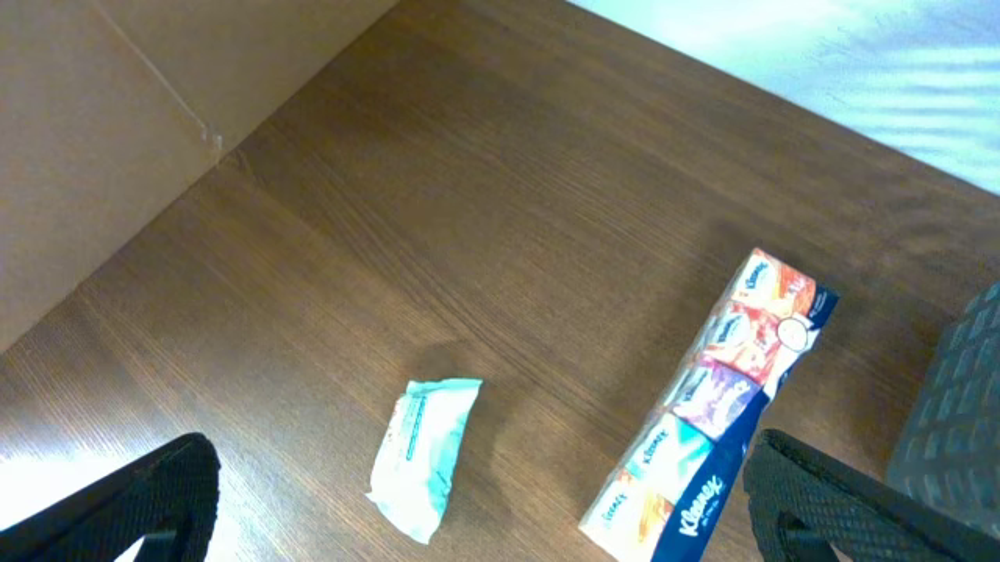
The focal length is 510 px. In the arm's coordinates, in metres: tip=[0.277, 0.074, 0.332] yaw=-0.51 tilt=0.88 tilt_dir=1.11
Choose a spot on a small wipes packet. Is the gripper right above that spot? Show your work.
Small wipes packet: at (422, 442)
Going straight down, the gripper lands at: (525, 500)
Error right in the image ≈ -0.078 m
Error up in the image ≈ 0.040 m
Image right, in the arm's axes = (cos(yaw), sin(yaw)) = (cos(-0.51), sin(-0.51)) = (0.873, -0.488)
Image up, in the arm's axes = (-sin(yaw), cos(yaw)) = (0.488, 0.873)
Move = error right × image right + error up × image up = -0.078 × (0.873, -0.488) + 0.040 × (0.488, 0.873) = (-0.049, 0.073) m
Goal = tip + move = (0.277, 0.074) + (-0.049, 0.073) = (0.228, 0.147) m
Distance to move = √((-0.049)² + 0.073²) = 0.088 m
Lined up (within 0.02 m)? 0.088 ≥ 0.02, so no
